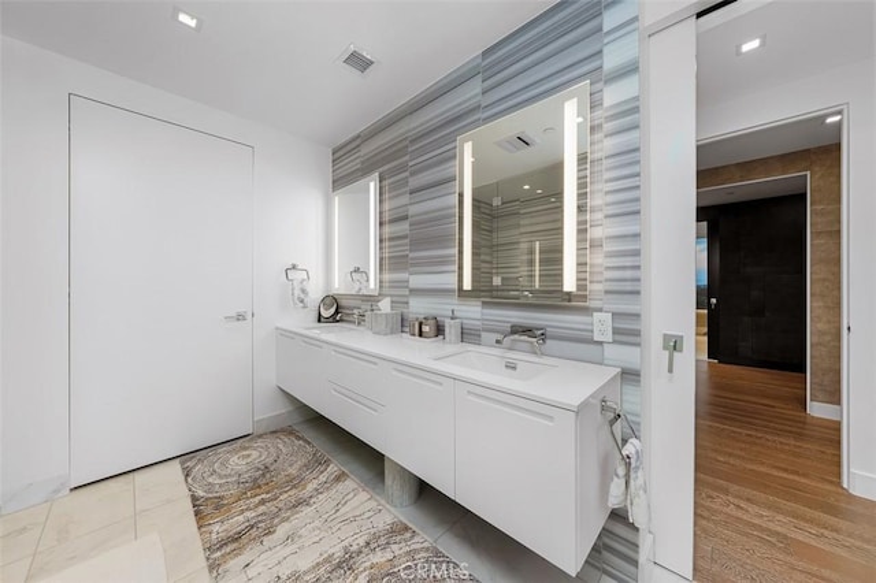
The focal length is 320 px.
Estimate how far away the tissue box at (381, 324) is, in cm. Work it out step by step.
Opposite edges: (365, 322), (401, 322)
True size: about 27.2 cm
Apparent size = 401 - 365 = 36 px
Depth = focal length * true size / apparent size = 320 * 27.2 / 36 = 241.8 cm
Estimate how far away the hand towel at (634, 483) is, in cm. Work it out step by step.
Opposite edges: (630, 438), (639, 528)
True size: about 33.2 cm
Apparent size = sqrt((639 - 630)^2 + (528 - 438)^2) = 90 px
Depth = focal length * true size / apparent size = 320 * 33.2 / 90 = 118.0 cm
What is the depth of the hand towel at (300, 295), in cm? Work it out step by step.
Opposite edges: (301, 280), (304, 308)
True size: about 26.4 cm
Apparent size = sqrt((304 - 301)^2 + (308 - 280)^2) = 28 px
Depth = focal length * true size / apparent size = 320 * 26.4 / 28 = 301.7 cm
